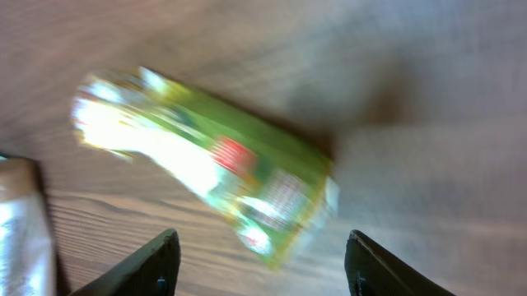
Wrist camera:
Question: The packet seen at 251,169 — how much sideways and how much up or down to line up?
Answer: Left 0.5 cm, then up 0.1 cm.

Question: How far must the end effector move forward until its tips are level with the packet seen at 251,169?
a. 2.6 cm b. 5.2 cm
Answer: b. 5.2 cm

